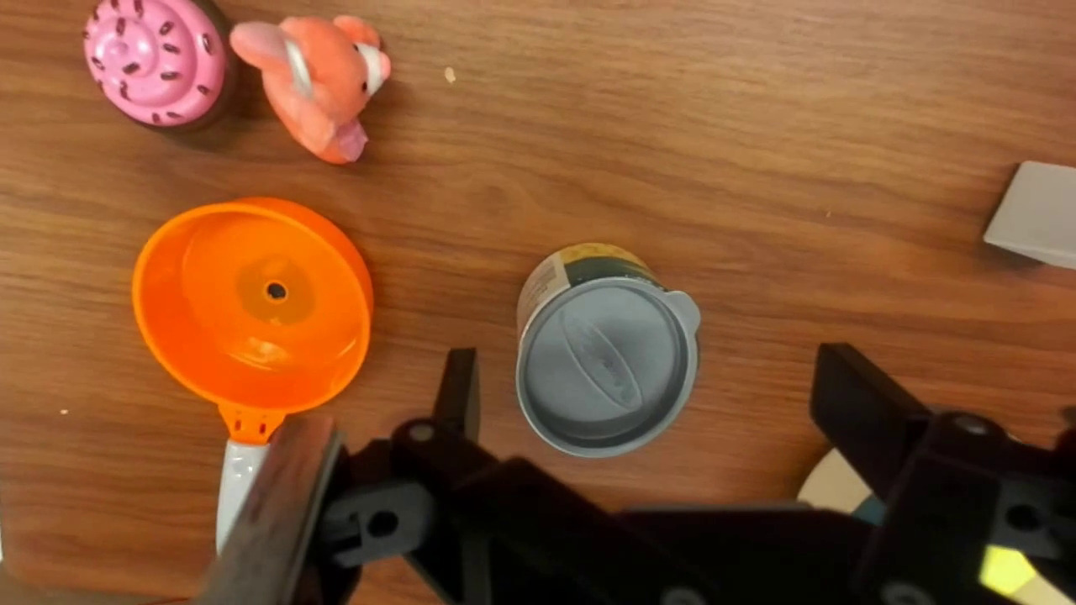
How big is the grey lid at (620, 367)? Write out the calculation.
Physical span: about 6.5 cm
Endpoints: (518, 362), (696, 372)
Span in the image = sqrt((696 - 518)^2 + (372 - 362)^2) = 178 px
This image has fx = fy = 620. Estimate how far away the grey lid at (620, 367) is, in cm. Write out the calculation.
Depth = focal length * physical span / span in the image = 620 * 6.5 / 178 = 22.6 cm
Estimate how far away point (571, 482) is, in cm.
30.9
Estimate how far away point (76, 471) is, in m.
0.29
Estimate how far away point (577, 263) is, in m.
0.24
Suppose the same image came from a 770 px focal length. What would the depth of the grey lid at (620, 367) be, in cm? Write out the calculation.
Depth = focal length * physical span / span in the image = 770 * 6.5 / 178 = 28.1 cm
